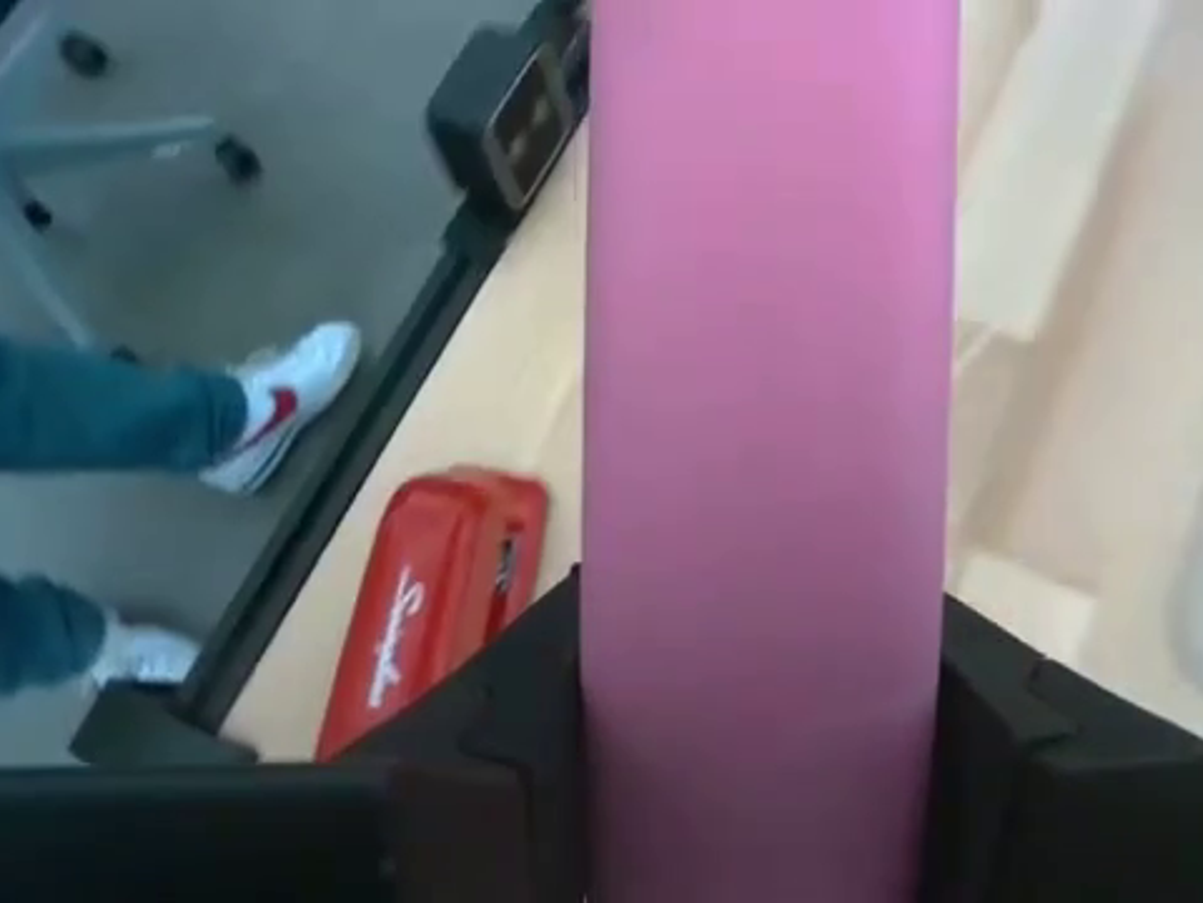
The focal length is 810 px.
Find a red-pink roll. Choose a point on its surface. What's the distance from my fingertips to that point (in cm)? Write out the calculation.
Where the fingertips would meet: at (730, 595), depth ≈ 10.9 cm
Red-pink roll: at (770, 114), depth ≈ 6.4 cm
Forward = object depth − fingertip depth = 6.4 − 10.9 = -4.5 cm
Right of the fingertips ≈ -0.1 cm
Down from the fingertips ≈ -4.6 cm
Total distance = √(forward² + right² + down²) = √((-4.5)² + (-0.1)² + (-4.6)²) = 6.4 cm
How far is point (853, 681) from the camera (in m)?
0.07
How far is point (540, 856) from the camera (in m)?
0.06
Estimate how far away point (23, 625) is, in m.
0.94
